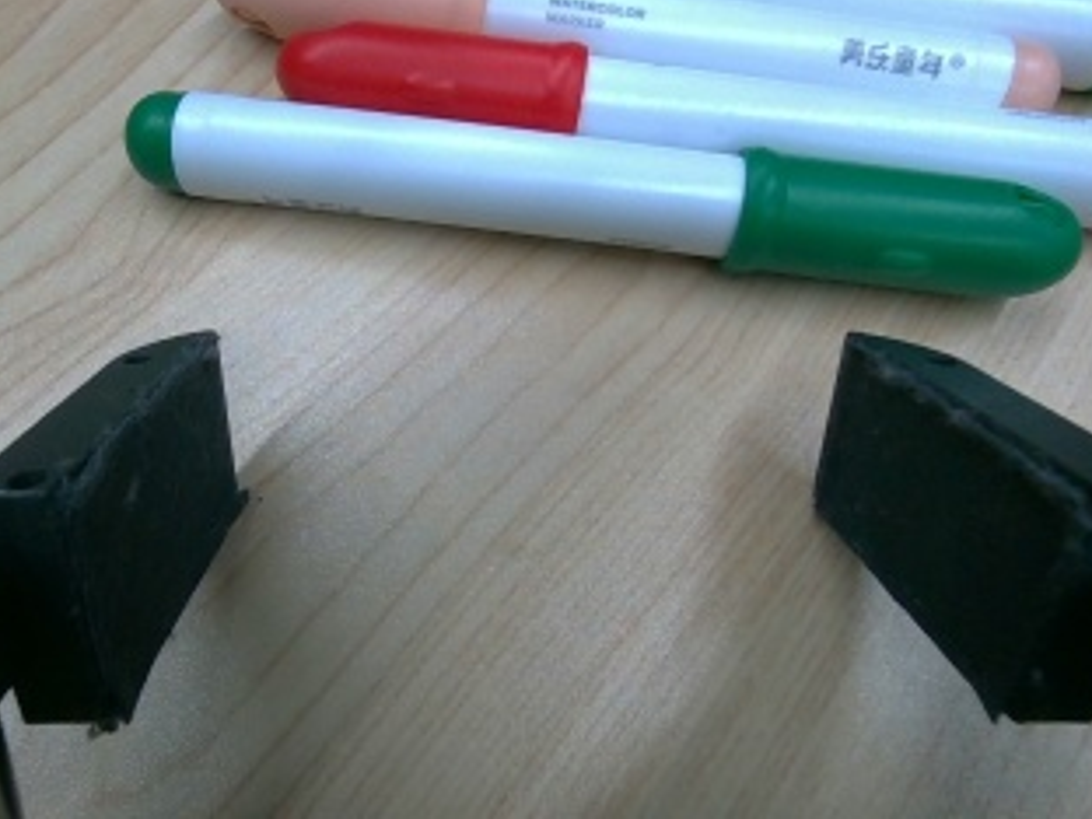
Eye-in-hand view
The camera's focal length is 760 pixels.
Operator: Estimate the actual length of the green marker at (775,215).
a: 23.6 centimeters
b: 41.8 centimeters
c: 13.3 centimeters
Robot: c: 13.3 centimeters
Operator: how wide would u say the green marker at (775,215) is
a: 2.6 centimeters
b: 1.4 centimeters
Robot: b: 1.4 centimeters
